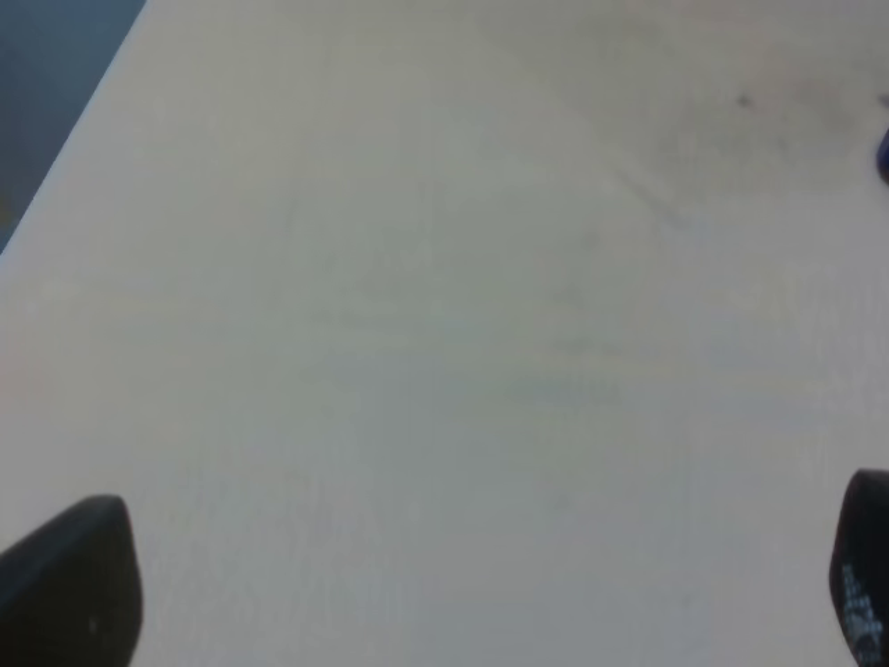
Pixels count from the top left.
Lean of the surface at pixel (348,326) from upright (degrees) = 90
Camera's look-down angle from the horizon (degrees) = 58
